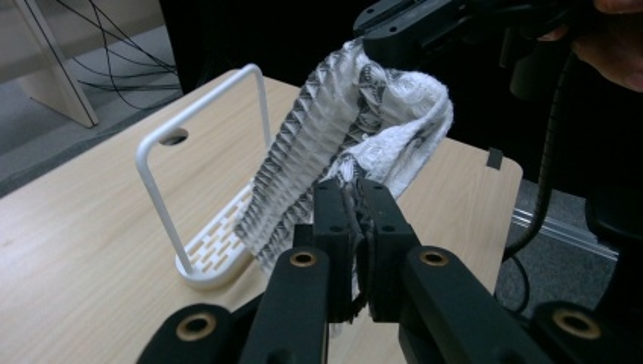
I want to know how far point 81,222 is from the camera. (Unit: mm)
about 415 mm
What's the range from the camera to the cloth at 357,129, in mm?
about 143 mm
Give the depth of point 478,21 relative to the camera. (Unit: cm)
about 13.4 cm
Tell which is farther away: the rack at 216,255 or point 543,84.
the rack at 216,255
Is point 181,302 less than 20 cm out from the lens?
no
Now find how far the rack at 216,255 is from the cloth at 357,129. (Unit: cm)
about 28.6 cm
